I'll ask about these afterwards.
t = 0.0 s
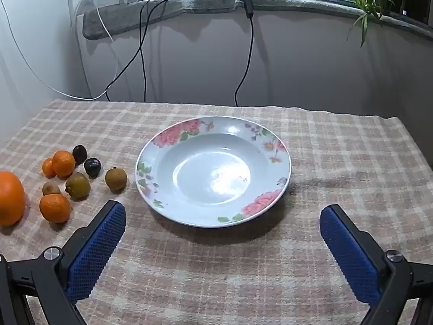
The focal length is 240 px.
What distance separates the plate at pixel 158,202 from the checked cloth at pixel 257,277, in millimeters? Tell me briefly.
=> It comes to 120 mm.
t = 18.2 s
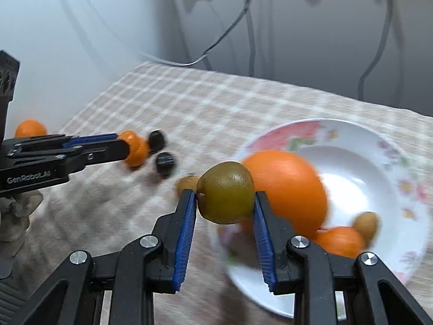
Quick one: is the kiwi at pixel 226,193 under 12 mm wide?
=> nope
